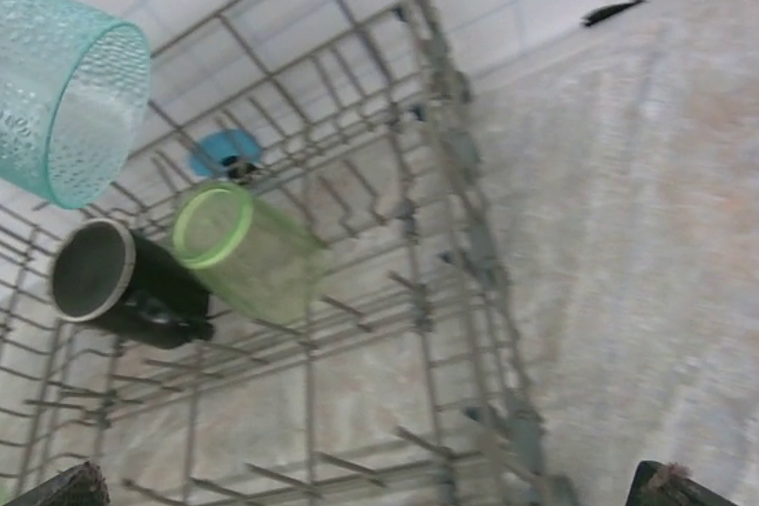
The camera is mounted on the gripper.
> If this photo were flipped upside down, would the black mug at column 128, row 286 appear below the teal cup at column 18, row 83?
A) yes B) no
B
> If the photo is cropped starting at the upper edge, would the black mug at column 128, row 286 be removed before the teal cup at column 18, row 83?
A) no B) yes
A
> Suppose someone insists the black mug at column 128, row 286 is not farther from the camera than the teal cup at column 18, row 83. Are they right or wrong?
A) right B) wrong
B
